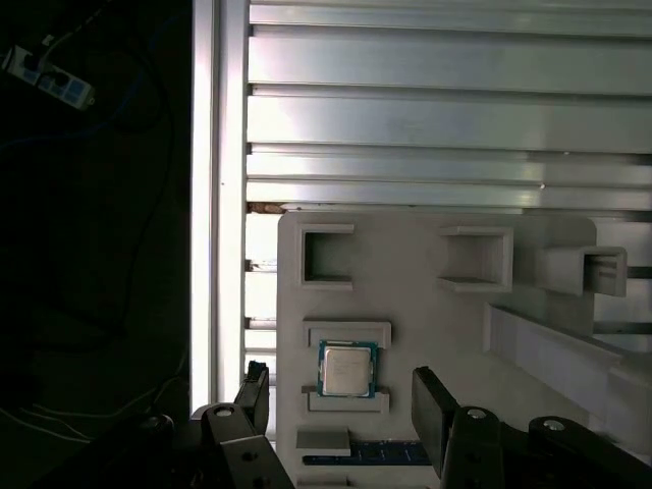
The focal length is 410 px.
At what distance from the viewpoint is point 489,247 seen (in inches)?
9.99

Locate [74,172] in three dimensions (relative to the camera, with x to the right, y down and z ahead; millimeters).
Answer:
(-673, -215, 1080)

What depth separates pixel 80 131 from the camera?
1.074m

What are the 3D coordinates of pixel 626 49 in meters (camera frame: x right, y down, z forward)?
(0.207, -0.139, 0.274)

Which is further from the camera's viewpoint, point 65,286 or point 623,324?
point 65,286

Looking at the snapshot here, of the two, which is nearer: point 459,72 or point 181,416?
point 459,72

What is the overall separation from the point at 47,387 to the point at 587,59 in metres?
1.373

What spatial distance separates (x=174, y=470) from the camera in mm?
97

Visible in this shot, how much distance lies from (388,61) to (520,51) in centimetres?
9.1

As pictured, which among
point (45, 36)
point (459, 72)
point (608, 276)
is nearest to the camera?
point (608, 276)

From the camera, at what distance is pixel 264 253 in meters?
0.278

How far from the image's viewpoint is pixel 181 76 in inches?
42.52

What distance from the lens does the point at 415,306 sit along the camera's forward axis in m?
0.273

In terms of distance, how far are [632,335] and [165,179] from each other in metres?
1.066

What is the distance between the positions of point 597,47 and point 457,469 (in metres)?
0.311

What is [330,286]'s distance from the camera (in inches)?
9.19

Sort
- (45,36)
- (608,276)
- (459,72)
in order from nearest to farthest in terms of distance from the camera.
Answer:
(608,276)
(459,72)
(45,36)

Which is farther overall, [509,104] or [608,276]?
[509,104]

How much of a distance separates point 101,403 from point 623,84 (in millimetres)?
1306

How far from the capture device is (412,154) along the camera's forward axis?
276 mm

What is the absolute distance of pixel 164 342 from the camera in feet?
3.651

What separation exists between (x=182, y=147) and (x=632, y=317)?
1057 mm

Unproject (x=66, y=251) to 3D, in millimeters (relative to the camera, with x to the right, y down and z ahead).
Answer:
(-701, -3, 1091)
